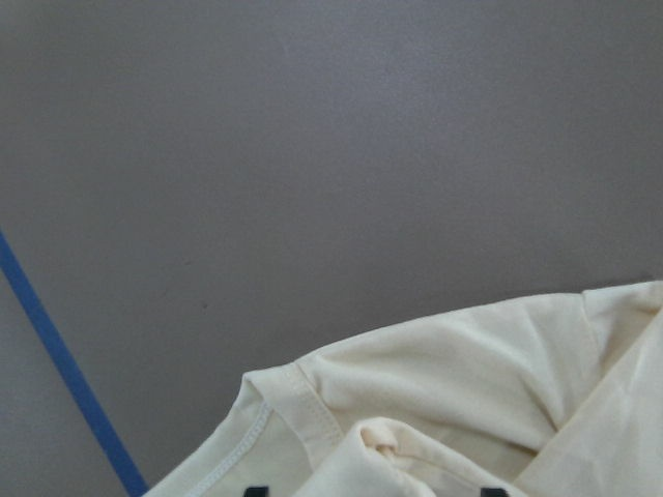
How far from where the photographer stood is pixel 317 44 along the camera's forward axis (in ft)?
0.718

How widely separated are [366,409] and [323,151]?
110mm

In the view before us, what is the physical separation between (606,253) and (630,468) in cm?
7.4

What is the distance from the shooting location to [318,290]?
0.673 feet

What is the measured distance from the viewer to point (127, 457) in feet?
0.709

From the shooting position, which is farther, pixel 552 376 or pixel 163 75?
pixel 163 75

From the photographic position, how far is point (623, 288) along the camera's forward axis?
0.553 feet

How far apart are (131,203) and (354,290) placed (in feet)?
0.390

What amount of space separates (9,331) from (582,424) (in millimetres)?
261

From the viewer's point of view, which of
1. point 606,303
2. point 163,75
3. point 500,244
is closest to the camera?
point 606,303

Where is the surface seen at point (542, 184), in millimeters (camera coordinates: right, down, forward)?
(82, -24, 188)

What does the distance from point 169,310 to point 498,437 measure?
14.9 centimetres

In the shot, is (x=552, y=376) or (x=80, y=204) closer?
(x=552, y=376)

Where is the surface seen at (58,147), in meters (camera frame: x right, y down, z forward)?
(-0.142, -0.051, 0.247)

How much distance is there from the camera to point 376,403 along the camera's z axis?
0.613ft

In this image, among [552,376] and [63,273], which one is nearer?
[552,376]

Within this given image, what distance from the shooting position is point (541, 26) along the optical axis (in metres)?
0.196

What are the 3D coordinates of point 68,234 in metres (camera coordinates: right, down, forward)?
(-0.132, -0.006, 0.240)

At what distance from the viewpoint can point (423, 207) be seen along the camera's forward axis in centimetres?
19.9

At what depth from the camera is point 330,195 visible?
20.9 cm

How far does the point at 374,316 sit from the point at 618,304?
0.088 meters

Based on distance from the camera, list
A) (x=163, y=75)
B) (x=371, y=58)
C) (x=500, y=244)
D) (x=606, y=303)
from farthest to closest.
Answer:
(x=163, y=75) → (x=371, y=58) → (x=500, y=244) → (x=606, y=303)

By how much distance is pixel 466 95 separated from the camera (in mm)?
200
